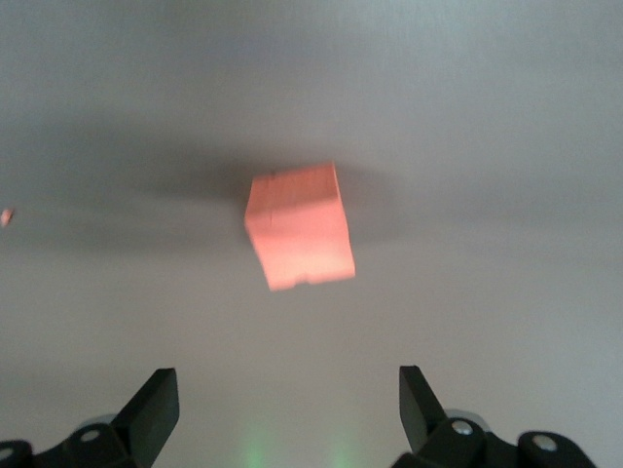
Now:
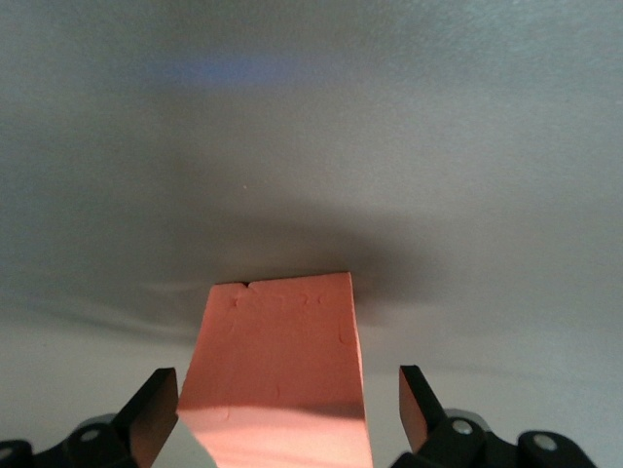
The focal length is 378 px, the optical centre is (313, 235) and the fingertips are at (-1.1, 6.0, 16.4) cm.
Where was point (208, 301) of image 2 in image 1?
[253, 181]
